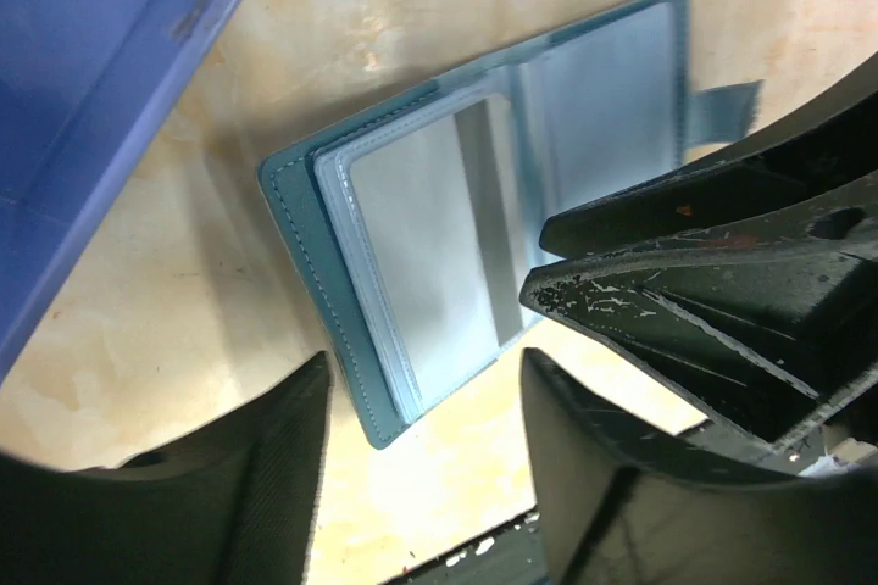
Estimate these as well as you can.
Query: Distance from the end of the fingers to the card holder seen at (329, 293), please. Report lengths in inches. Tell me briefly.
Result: Measured from the fingertips, the card holder seen at (329, 293) is 1.3 inches away.
